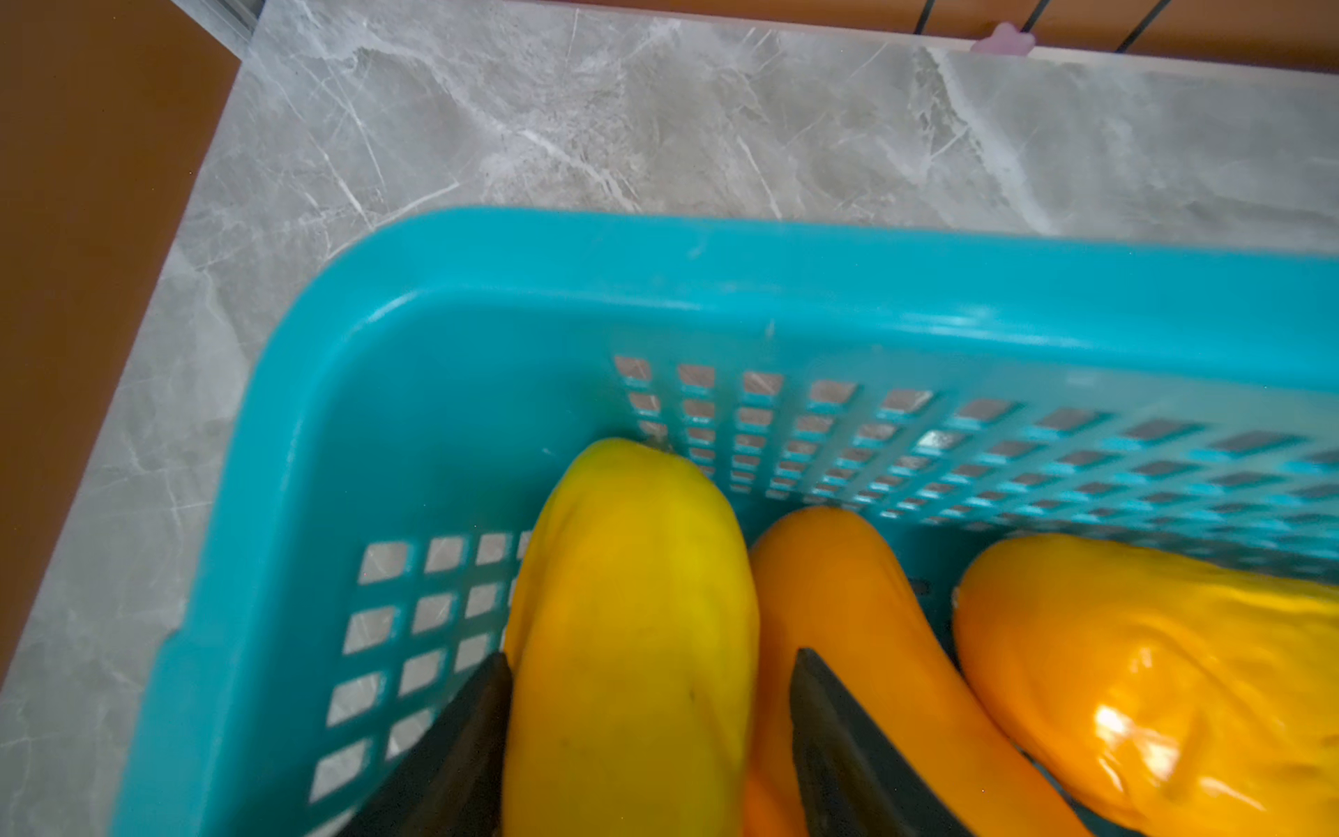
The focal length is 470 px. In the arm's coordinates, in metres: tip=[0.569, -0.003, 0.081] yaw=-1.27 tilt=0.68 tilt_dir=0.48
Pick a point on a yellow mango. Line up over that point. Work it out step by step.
Yellow mango: pixel (630, 617)
Where the gripper would land: (655, 675)
Error right in the image: about 0.000 m
Error up in the image: about 0.016 m
Image right, in the arm's axes = (cos(yaw), sin(yaw)) = (cos(-1.27), sin(-1.27)) = (0.296, -0.955)
Image up, in the arm's axes = (-sin(yaw), cos(yaw)) = (0.955, 0.296)
Move = error right * image right + error up * image up = 0.000 * (0.296, -0.955) + 0.016 * (0.955, 0.296) = (0.015, 0.005) m
Goal = tip + move = (0.569, -0.003) + (0.015, 0.005) = (0.584, 0.002) m
Distance to move = sqrt(0.015^2 + 0.005^2) = 0.016 m
Lined up already (within 0.02 m)? 0.016 < 0.02, so yes
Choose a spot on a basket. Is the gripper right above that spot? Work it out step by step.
Basket: pixel (725, 275)
Where the gripper would land: (655, 675)
Error right in the image: about 0.016 m
Error up in the image: about 0.057 m
Image right, in the arm's axes = (cos(yaw), sin(yaw)) = (cos(-1.27), sin(-1.27)) = (0.296, -0.955)
Image up, in the arm's axes = (-sin(yaw), cos(yaw)) = (0.955, 0.296)
Move = error right * image right + error up * image up = 0.016 * (0.296, -0.955) + 0.057 * (0.955, 0.296) = (0.059, 0.002) m
Goal = tip + move = (0.569, -0.003) + (0.059, 0.002) = (0.628, -0.001) m
Distance to move = sqrt(0.059^2 + 0.002^2) = 0.059 m
Lined up (within 0.02 m)? 0.059 >= 0.02, so no
